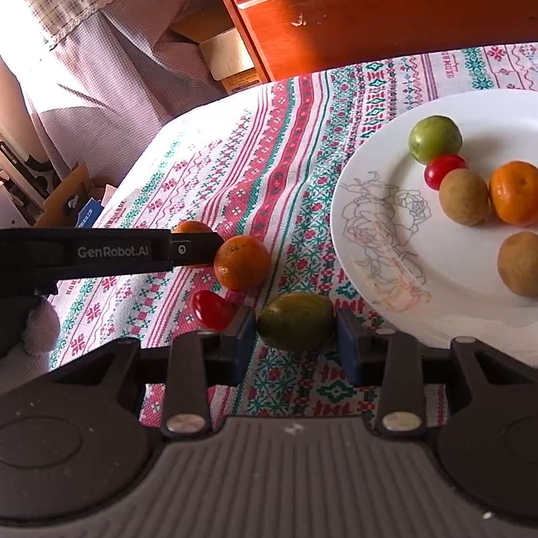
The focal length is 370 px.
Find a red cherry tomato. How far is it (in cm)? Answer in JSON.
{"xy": [436, 170], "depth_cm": 19.1}
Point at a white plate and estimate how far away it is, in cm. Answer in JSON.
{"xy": [425, 270], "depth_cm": 16.6}
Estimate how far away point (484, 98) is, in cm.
22.9
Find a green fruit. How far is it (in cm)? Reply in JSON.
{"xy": [296, 321], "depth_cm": 13.4}
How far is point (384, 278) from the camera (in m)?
0.17
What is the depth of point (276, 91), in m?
0.35
